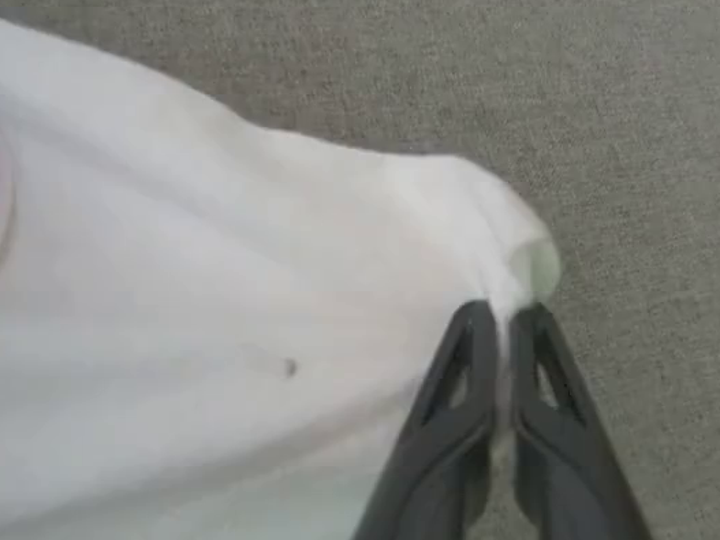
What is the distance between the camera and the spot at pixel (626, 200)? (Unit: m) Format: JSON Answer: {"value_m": 0.178}
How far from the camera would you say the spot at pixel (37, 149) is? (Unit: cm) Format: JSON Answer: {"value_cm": 15.6}
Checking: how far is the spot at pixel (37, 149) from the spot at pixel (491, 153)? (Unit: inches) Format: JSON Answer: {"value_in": 4.0}
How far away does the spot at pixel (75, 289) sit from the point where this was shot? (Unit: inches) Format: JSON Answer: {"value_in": 5.8}
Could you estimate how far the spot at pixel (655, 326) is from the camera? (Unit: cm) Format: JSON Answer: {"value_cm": 16.3}
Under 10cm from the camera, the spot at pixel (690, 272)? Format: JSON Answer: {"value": false}
